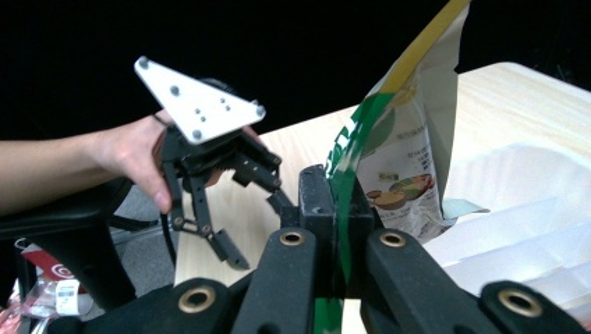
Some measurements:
**Question:** please estimate depth for the surface at <205, 266>
(in inches)
**Answer:** 13.2

**Question:** How far is it from the surface at <462, 242> over to the surface at <239, 59> in inches?
**Answer:** 30.6

**Question:** What's the depth to the surface at <239, 59> in inches?
**Answer:** 34.7

**Question:** Which is closest to the camera between the surface at <574, 66> and the surface at <216, 25>?
**Answer:** surface at <216, 25>

**Question:** Which would the camera see as farther away: the surface at <462, 242> or the surface at <156, 192>?
**Answer:** surface at <462, 242>

